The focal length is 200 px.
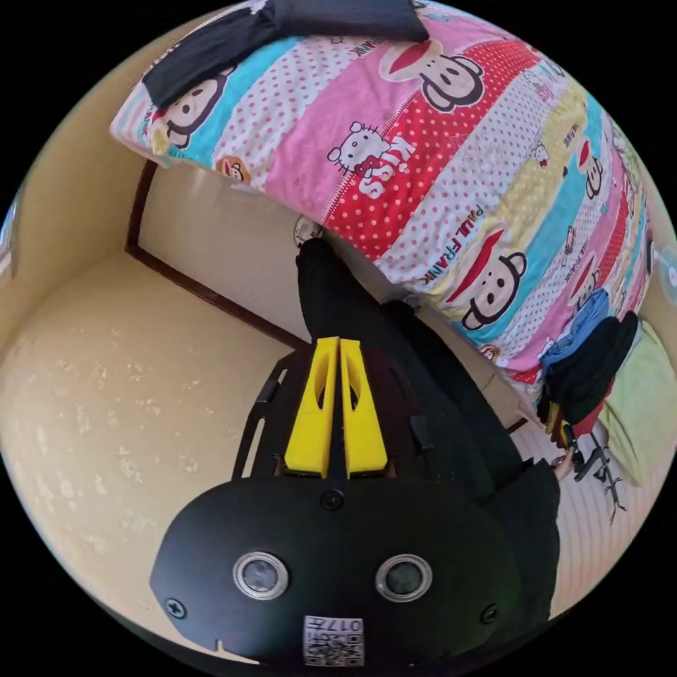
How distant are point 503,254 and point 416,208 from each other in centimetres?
17.7

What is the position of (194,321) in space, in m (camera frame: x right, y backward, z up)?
(-0.631, -0.716, 0.104)

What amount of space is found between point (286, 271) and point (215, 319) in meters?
0.392

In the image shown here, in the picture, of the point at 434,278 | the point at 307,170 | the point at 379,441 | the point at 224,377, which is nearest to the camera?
the point at 379,441

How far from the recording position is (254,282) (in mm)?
840

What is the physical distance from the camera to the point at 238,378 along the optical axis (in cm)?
67.4

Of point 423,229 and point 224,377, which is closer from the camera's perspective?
point 423,229

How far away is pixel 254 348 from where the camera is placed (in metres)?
0.824

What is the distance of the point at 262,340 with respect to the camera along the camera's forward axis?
88.1cm

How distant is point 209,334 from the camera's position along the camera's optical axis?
0.723 meters

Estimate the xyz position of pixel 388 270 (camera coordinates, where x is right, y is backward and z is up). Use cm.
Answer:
(7.5, -29.5, 11.8)

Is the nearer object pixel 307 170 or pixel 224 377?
pixel 307 170

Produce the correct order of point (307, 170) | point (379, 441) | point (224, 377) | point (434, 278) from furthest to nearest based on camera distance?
1. point (224, 377)
2. point (434, 278)
3. point (307, 170)
4. point (379, 441)

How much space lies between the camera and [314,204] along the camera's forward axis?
0.745 feet

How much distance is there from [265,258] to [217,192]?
15.14 inches

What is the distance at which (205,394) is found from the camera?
0.552m

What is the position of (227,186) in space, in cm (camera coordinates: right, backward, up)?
(-46.8, -57.9, 65.3)

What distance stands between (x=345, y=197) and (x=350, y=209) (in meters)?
0.017

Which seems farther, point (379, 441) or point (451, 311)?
point (451, 311)

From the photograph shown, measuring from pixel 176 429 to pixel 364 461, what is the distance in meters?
0.623

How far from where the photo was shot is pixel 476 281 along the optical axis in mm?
272

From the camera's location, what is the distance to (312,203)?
8.93 inches

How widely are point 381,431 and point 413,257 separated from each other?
0.265 m
